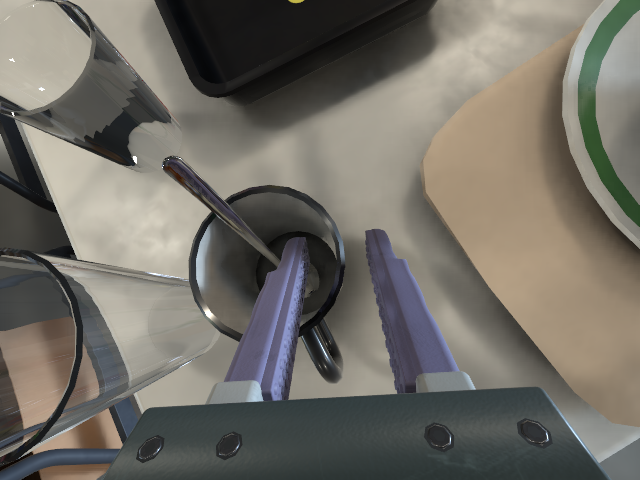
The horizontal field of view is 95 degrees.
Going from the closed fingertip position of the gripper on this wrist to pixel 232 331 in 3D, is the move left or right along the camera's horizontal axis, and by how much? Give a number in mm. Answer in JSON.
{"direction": "left", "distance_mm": 52}

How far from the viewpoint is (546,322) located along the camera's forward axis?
183 millimetres

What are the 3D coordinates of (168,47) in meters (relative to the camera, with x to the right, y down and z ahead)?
(-0.147, -0.187, 0.285)

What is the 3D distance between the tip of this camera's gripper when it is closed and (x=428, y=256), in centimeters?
9.4

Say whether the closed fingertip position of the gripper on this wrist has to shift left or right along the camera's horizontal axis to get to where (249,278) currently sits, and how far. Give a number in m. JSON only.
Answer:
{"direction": "left", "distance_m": 0.062}

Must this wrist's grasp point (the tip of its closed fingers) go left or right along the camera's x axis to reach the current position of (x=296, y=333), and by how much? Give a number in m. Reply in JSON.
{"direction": "left", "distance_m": 0.019}

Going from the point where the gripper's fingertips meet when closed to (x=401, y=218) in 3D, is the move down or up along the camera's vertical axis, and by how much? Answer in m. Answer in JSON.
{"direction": "up", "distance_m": 0.021}

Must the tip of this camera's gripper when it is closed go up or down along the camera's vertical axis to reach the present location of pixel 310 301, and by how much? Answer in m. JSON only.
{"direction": "down", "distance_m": 0.043}

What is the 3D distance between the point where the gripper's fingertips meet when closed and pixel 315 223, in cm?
2.5

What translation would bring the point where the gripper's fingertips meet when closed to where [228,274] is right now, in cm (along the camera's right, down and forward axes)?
(-6.7, 1.8, 1.6)

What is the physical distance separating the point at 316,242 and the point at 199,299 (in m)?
0.108

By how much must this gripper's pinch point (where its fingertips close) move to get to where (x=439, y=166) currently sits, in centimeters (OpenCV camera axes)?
(7.5, -5.6, 4.0)

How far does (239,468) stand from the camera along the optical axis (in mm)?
49

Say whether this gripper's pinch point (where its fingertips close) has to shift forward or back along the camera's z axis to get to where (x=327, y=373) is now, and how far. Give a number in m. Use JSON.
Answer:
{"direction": "back", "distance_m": 0.020}

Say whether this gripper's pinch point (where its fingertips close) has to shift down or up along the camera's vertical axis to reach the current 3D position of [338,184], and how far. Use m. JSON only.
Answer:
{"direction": "up", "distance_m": 0.050}

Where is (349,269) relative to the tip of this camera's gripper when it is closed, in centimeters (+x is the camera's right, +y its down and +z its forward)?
(1.4, 1.9, 6.2)

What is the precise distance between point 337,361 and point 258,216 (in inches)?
3.91

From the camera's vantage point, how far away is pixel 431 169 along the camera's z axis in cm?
20.9

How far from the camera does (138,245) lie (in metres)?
0.252

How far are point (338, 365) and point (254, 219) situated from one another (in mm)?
100
